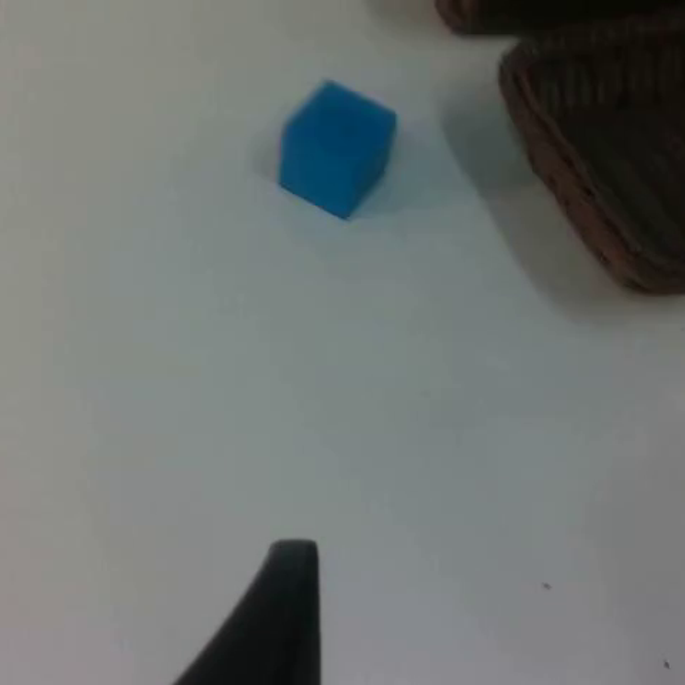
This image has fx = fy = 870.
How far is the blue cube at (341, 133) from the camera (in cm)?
49.1
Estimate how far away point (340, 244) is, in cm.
50.8
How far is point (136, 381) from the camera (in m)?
0.448
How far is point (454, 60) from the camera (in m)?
0.601
